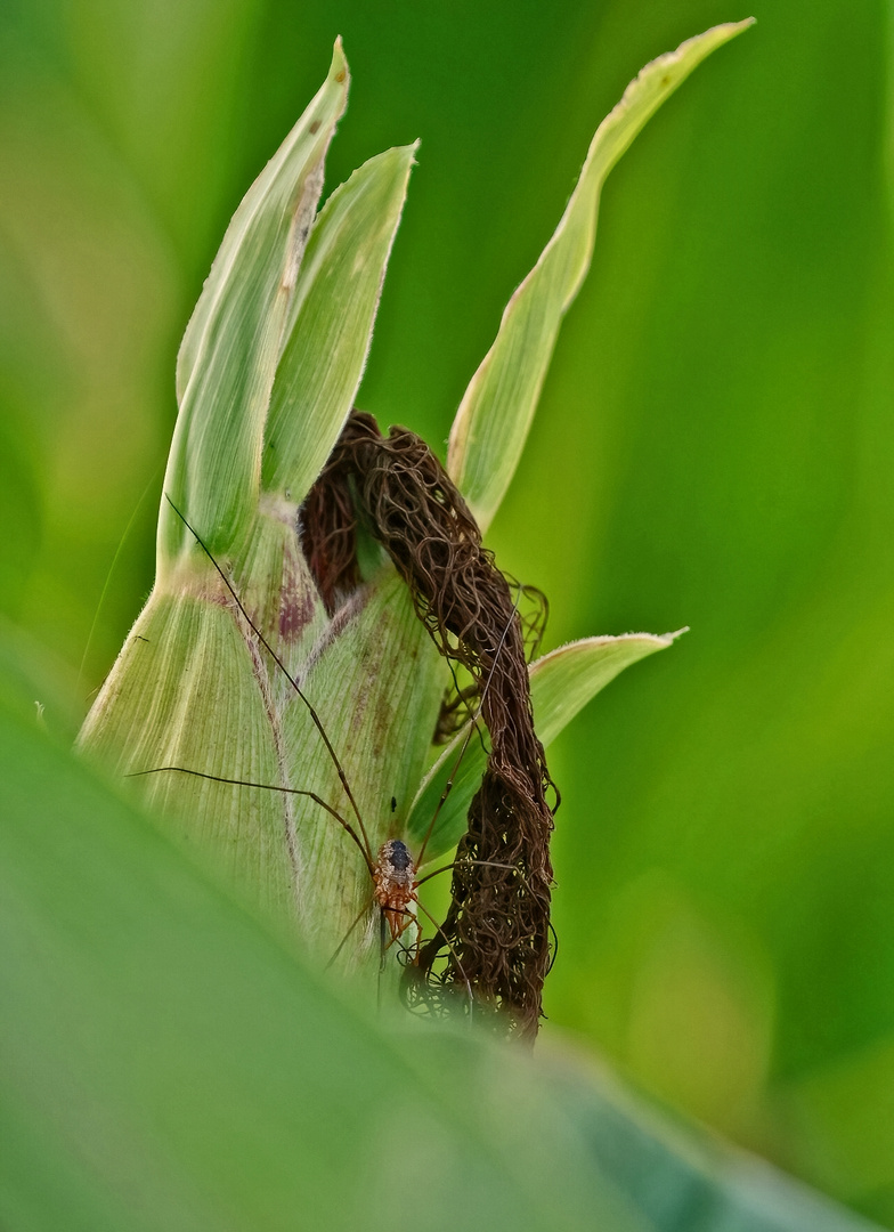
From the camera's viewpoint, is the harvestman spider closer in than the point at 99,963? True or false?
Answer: False
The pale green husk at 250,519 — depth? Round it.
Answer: 12 centimetres
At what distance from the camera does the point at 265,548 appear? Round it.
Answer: 12 centimetres
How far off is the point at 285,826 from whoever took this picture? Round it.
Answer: 11 centimetres
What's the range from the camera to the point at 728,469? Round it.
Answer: 17 centimetres
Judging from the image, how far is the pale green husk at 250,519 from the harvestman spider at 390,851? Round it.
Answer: 3 centimetres
